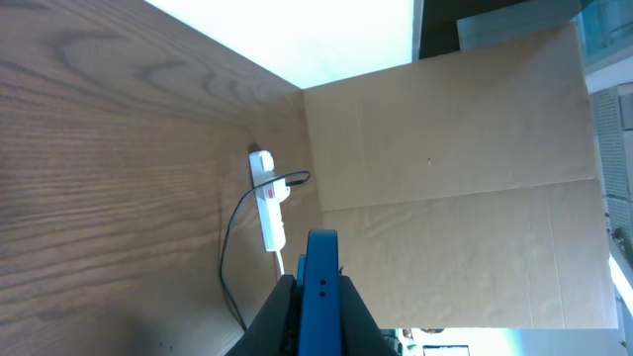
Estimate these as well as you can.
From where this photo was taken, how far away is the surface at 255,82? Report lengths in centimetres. 72.8 centimetres
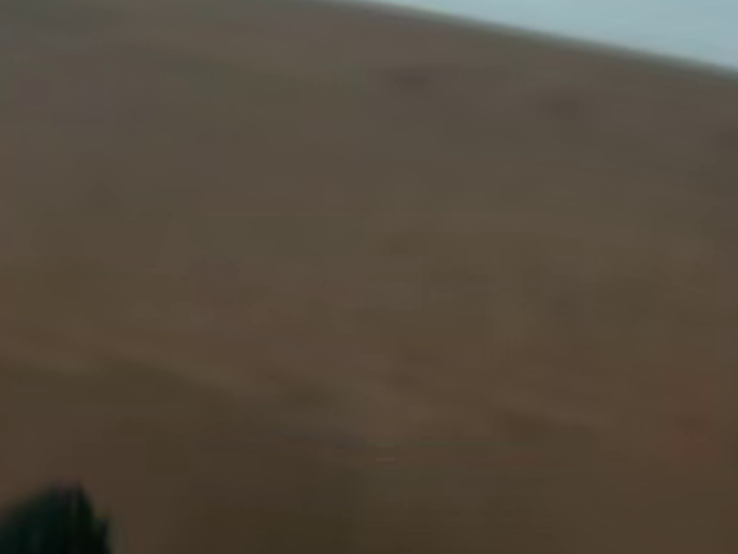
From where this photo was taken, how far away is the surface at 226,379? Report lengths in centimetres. 31.6 centimetres
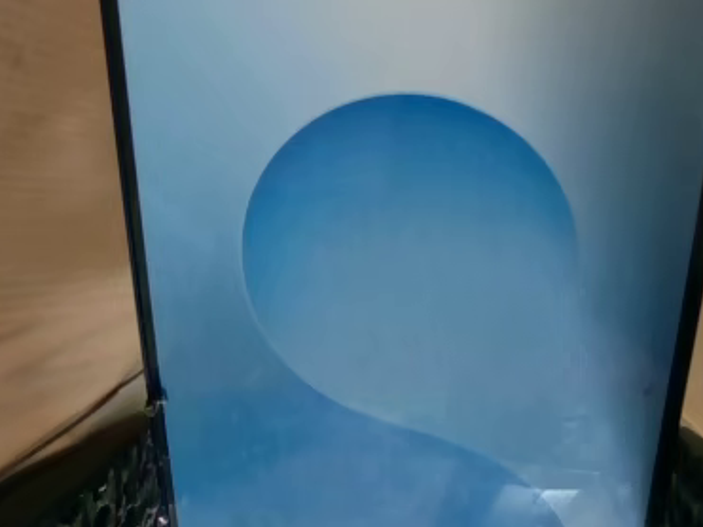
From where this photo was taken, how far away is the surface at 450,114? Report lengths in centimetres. 7.4 centimetres
